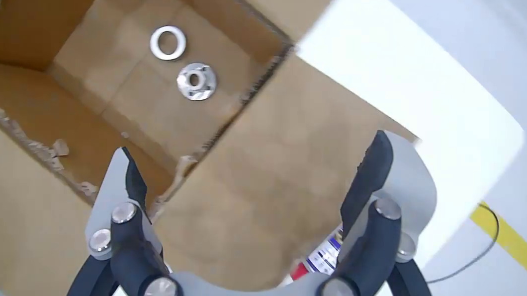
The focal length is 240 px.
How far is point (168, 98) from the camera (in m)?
0.373
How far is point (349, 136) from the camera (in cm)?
20.3
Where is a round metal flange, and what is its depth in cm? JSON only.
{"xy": [196, 79], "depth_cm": 36.7}
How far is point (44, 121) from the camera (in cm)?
27.7
